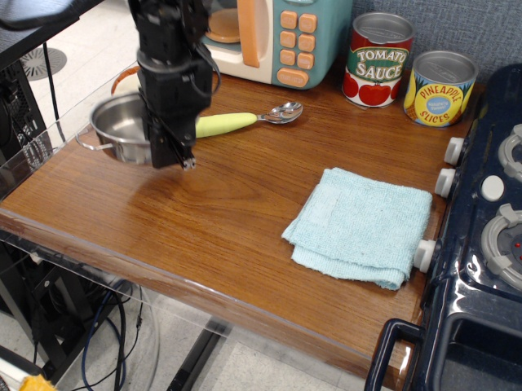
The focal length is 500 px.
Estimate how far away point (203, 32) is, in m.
0.365
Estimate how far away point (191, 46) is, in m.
0.352
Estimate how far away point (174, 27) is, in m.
0.334
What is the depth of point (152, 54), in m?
0.356
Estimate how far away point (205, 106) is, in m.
0.404
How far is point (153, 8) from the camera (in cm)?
34.2
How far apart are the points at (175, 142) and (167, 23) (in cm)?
9.8
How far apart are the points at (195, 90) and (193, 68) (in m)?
0.021
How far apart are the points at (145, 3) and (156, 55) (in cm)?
3.7
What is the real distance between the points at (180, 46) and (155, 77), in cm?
3.0
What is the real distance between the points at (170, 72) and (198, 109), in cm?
5.0
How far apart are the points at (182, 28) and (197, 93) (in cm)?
5.8
